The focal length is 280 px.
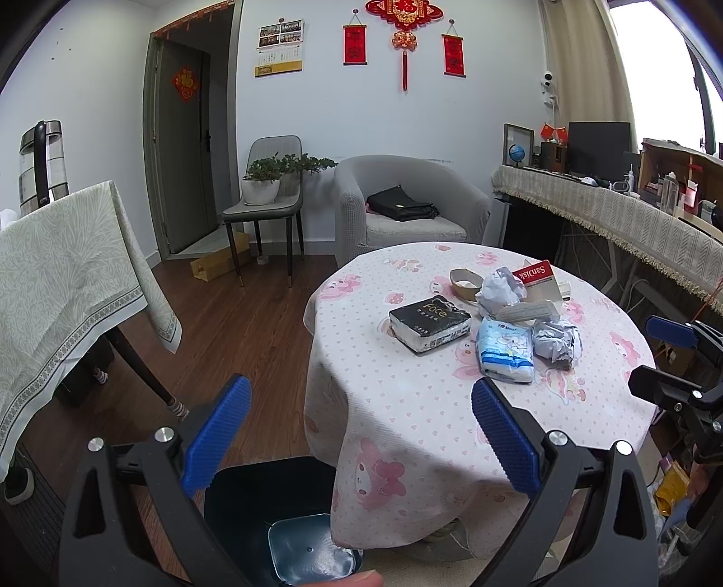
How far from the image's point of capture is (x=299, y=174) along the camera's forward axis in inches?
59.19

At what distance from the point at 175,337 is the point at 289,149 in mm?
1354

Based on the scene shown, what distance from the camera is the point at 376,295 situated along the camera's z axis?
35.1 centimetres

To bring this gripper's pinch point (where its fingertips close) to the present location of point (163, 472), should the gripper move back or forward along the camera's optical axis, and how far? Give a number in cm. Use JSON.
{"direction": "back", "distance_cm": 8.4}

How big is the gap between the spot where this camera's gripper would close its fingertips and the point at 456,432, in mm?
105

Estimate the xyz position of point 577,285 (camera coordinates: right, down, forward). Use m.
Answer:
(0.397, -0.025, 0.390)

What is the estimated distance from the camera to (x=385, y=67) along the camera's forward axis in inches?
49.69

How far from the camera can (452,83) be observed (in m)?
1.286

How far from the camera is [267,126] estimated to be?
146.1 cm

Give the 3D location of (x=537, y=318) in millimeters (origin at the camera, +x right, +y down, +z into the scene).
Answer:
(185, 20, 245)

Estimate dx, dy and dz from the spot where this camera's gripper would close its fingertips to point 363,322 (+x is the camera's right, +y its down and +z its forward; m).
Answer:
(0.004, -0.009, 0.169)

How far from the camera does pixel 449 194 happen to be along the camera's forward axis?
51.93 inches

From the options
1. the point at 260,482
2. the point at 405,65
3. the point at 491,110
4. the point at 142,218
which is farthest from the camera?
the point at 142,218

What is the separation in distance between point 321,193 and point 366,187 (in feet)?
1.131

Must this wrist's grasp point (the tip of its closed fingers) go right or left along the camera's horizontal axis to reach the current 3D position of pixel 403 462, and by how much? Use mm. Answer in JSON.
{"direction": "right", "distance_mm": 32}

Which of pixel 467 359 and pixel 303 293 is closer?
pixel 467 359

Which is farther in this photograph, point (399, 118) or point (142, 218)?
point (142, 218)

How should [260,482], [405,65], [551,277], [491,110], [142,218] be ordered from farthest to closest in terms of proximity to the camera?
[142,218], [491,110], [405,65], [260,482], [551,277]

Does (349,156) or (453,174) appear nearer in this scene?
(453,174)

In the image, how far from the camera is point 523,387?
0.208 metres

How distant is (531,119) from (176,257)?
2928 millimetres

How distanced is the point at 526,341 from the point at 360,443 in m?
0.183

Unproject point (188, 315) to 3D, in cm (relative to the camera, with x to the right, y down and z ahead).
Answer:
(-86.9, 8.6, 122.5)

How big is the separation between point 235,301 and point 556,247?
199.4cm

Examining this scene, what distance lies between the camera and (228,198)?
2635mm

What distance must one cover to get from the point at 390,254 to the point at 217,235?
2.471m

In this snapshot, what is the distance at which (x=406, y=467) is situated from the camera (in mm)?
169
